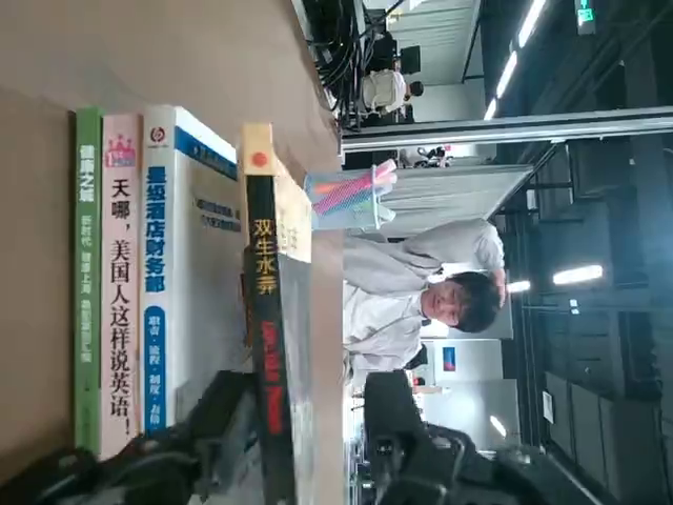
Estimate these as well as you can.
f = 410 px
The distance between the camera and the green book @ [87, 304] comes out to 0.16m.
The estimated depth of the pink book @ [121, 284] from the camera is 0.16m.
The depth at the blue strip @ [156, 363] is 0.16m.
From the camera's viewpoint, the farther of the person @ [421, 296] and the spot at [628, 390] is the spot at [628, 390].
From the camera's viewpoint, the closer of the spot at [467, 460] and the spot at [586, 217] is the spot at [467, 460].
